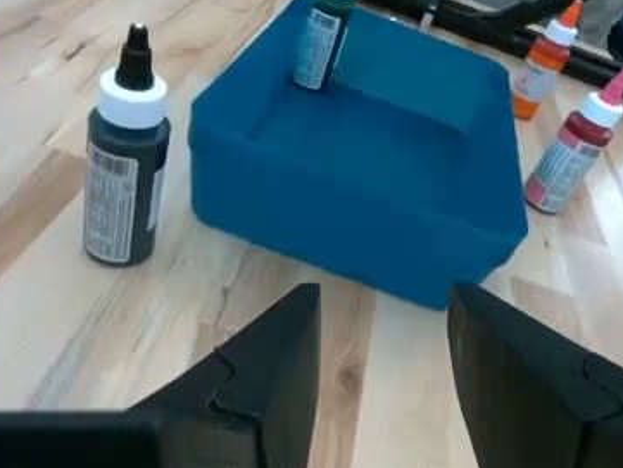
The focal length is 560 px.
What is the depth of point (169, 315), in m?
0.267
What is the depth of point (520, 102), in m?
0.569
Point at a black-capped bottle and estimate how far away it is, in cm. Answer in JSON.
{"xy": [125, 151], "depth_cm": 23.8}
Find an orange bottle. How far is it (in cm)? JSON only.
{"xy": [541, 64], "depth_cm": 54.2}
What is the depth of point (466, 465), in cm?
25.0
